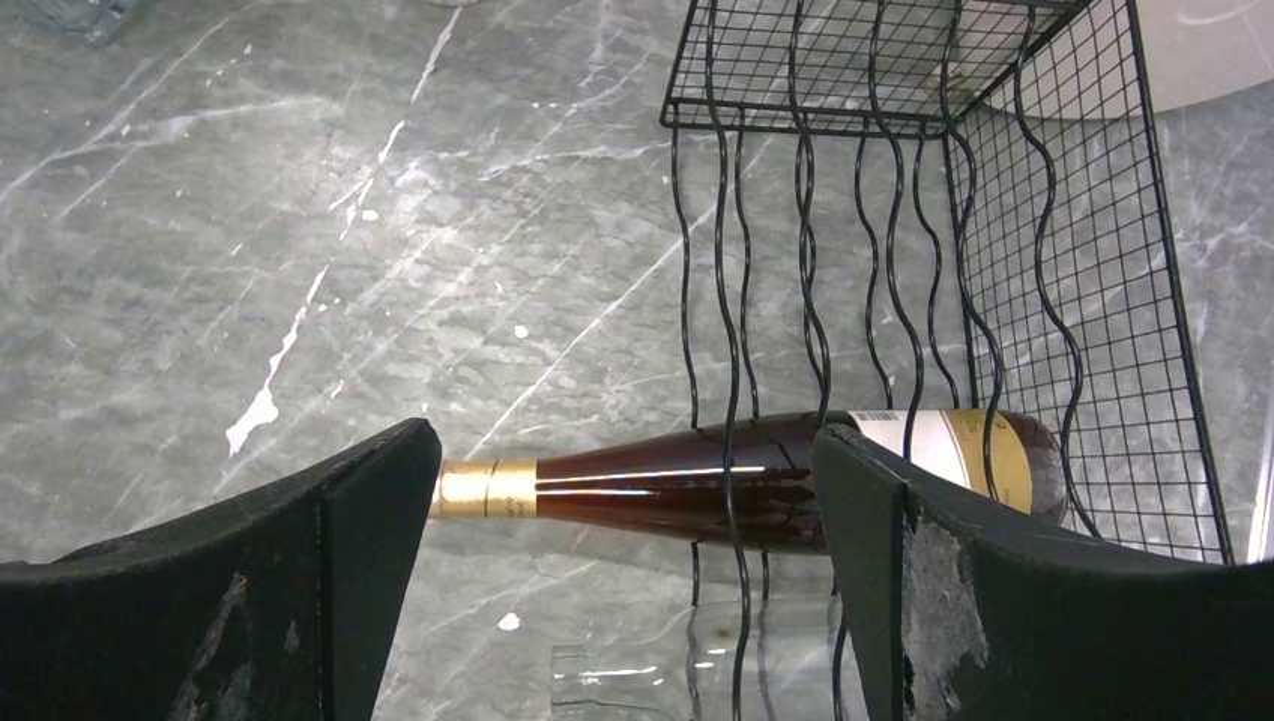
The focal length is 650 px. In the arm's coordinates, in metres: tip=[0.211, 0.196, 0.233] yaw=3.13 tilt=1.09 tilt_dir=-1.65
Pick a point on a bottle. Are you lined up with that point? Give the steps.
Bottle: pixel (634, 487)
Spot straight below the gripper: (594, 470)
Error right in the image ≈ 0.019 m
Error up in the image ≈ -0.008 m
Image right, in the arm's axes = (cos(yaw), sin(yaw)) = (cos(3.13), sin(3.13)) = (-1.000, 0.012)
Image up, in the arm's axes = (-sin(yaw), cos(yaw)) = (-0.012, -1.000)
Move = error right · image right + error up · image up = 0.019 · (-1.000, 0.012) + (-0.008) · (-0.012, -1.000) = (-0.019, 0.008) m
Goal = tip + move = (0.211, 0.196) + (-0.019, 0.008) = (0.192, 0.204) m
Distance to move = √((-0.019)² + 0.008²) = 0.021 m
Lined up (within 0.02 m)? 0.021 ≥ 0.02, so no
